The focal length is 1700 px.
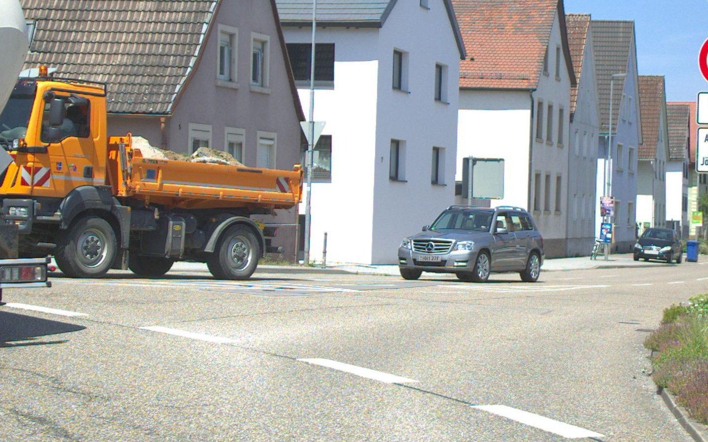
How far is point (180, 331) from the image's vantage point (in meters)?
16.5

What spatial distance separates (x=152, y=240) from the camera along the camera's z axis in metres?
28.0

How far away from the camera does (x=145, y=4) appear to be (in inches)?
1557

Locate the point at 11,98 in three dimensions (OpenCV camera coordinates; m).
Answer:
(-2.92, -1.04, 14.44)

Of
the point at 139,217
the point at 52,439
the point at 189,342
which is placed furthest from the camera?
the point at 139,217

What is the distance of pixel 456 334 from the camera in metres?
18.5

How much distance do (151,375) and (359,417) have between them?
256 cm

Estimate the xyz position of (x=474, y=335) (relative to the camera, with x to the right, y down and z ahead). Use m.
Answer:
(1.31, 1.23, 18.34)

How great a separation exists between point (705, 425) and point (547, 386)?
2.56 meters

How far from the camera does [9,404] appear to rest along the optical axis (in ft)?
37.5

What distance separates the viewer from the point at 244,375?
13.3m

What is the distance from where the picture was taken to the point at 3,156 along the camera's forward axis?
1498 centimetres

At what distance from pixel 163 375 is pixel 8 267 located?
6.24 feet

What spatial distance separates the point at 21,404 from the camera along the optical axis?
11.4 m

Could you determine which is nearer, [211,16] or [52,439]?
[52,439]

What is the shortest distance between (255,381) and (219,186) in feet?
49.0

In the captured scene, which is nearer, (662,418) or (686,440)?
(686,440)

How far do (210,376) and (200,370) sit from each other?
1.25ft

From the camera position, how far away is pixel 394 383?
12958 millimetres

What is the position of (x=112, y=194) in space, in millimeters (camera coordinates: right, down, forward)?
(-3666, -399, 25737)

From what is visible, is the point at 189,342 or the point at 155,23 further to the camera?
the point at 155,23

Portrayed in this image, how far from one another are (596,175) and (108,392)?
67238 mm

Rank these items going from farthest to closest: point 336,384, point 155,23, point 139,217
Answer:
point 155,23, point 139,217, point 336,384
